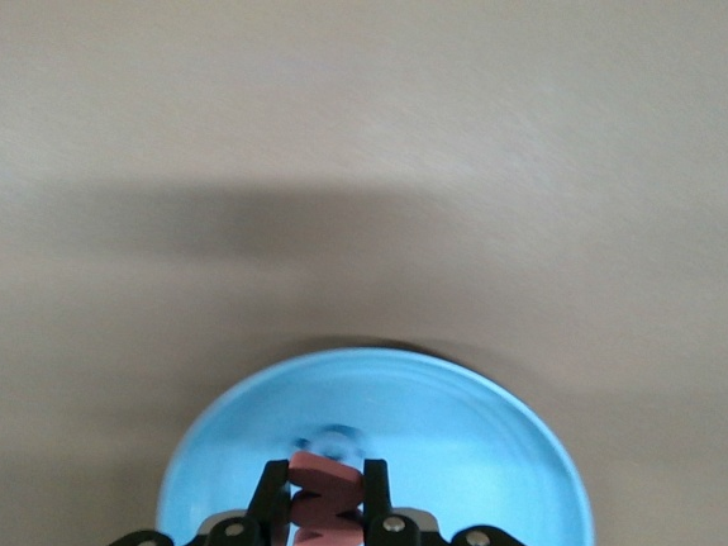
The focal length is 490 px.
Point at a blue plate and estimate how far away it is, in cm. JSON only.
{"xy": [472, 459], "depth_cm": 22.8}
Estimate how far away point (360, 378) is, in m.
0.219
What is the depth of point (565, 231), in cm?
21.0
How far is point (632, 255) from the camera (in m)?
0.211
